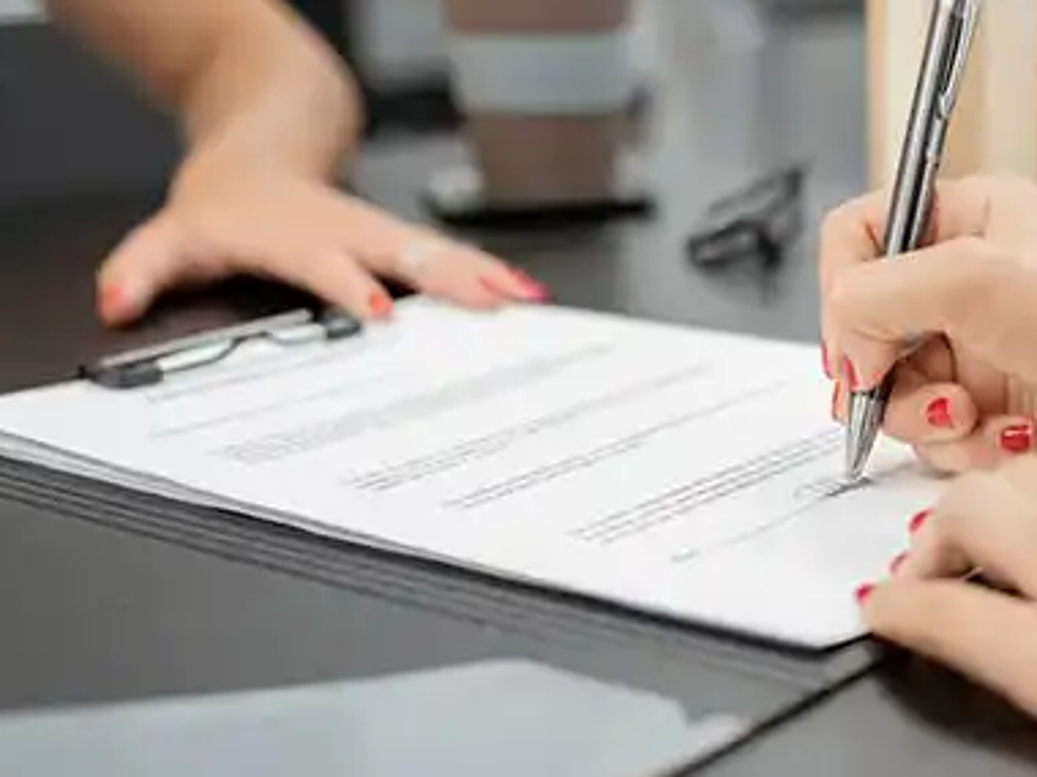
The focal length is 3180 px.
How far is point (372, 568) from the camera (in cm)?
84.1
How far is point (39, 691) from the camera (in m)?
0.774
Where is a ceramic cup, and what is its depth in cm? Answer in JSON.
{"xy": [544, 66], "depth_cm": 124.4}
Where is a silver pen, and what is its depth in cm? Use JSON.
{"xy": [921, 167], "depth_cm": 92.0}
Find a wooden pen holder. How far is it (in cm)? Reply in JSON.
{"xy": [994, 77], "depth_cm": 108.0}
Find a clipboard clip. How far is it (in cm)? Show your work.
Location: (216, 347)
Edge pixels: (77, 374), (356, 317)
Size in pixels = sqrt((356 - 77)^2 + (374 - 317)^2) = 285 px
Real size ≈ 9.0 cm
Distance = focal length * real size / size in pixels = 3180 * 9.0 / 285 = 100.4 cm
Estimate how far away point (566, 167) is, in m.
1.281
